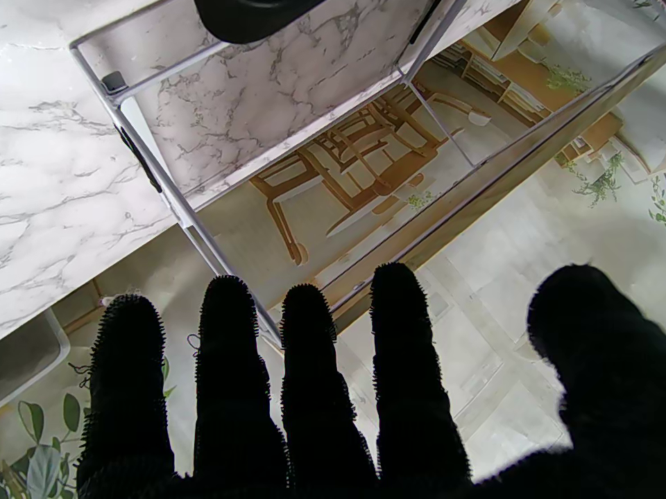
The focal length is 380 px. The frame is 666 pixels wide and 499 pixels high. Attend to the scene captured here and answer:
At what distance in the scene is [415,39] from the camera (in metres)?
0.47

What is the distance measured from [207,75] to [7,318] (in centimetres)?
34.3

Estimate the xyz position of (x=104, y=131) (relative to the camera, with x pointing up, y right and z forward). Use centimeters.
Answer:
(7.6, -14.7, 24.2)

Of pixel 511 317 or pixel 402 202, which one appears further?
pixel 402 202

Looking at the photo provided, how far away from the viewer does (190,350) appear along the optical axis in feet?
2.15

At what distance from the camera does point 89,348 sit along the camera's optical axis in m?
0.62

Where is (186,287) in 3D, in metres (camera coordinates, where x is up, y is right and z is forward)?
(-0.069, -0.266, 0.687)

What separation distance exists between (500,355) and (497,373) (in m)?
0.03

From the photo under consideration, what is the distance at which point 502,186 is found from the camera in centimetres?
21.2

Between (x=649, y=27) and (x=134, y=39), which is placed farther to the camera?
(x=649, y=27)

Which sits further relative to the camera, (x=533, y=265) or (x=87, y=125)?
(x=533, y=265)

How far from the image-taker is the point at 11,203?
240 mm

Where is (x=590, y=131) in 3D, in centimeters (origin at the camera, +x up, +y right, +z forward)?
(29.4, 63.9, 94.9)

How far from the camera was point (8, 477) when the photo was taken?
563 mm

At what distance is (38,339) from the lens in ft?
2.03

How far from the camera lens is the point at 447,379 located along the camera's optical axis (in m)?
0.68

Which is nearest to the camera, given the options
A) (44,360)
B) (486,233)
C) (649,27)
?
(44,360)

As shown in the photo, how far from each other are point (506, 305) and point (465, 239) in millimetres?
151

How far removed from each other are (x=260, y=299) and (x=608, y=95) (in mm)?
593

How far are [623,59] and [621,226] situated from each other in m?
0.54

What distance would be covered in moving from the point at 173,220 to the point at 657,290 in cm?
101.3

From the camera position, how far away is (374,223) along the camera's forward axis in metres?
0.81

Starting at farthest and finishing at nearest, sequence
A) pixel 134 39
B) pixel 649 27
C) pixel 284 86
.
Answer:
pixel 649 27 > pixel 284 86 > pixel 134 39
